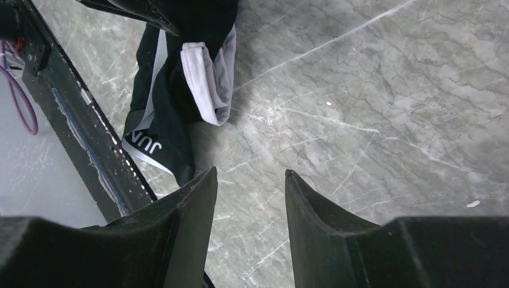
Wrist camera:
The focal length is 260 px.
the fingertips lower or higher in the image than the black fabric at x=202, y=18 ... lower
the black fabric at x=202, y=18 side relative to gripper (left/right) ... left
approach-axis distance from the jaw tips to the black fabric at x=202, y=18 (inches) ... 6.2
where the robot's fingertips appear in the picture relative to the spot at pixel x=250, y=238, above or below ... above
